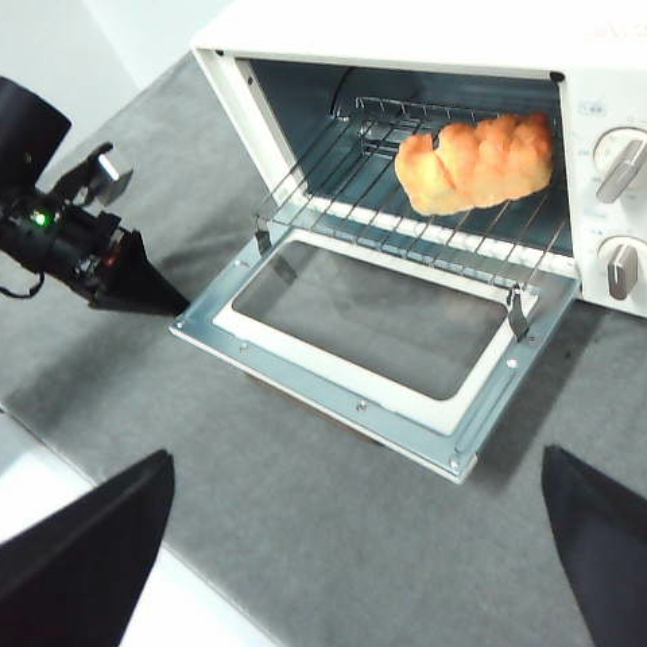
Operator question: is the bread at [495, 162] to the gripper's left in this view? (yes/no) no
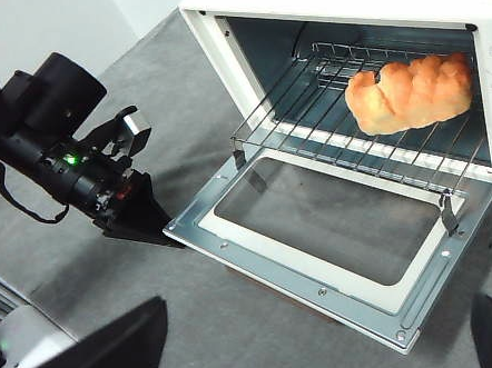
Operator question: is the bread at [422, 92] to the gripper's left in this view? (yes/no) no
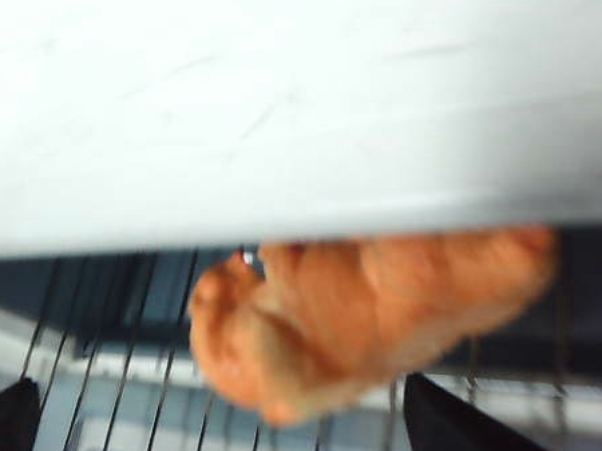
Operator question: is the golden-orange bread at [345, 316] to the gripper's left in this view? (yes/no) no
